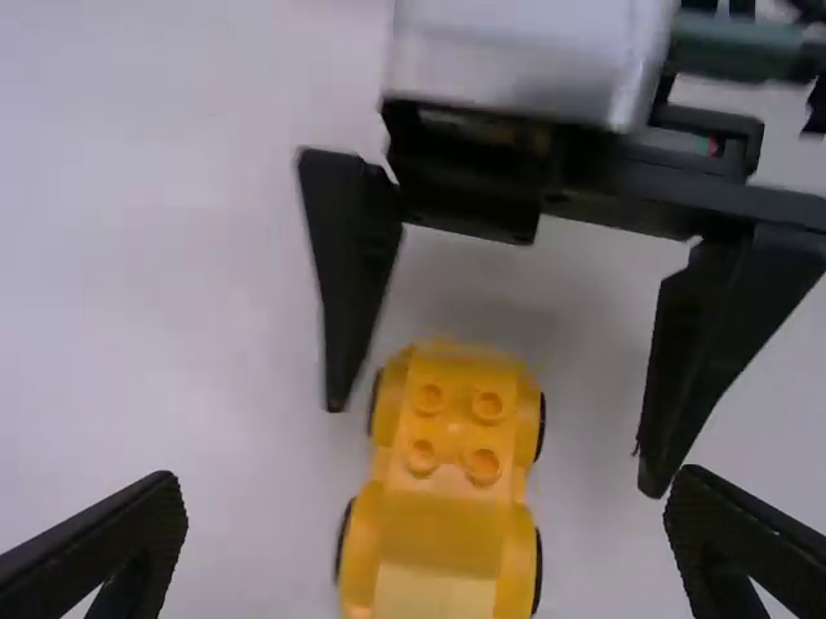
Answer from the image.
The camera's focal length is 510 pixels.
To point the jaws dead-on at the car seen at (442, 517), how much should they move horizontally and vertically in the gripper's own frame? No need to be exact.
right: 0 cm, then down: 3 cm
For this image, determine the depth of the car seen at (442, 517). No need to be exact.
13 cm
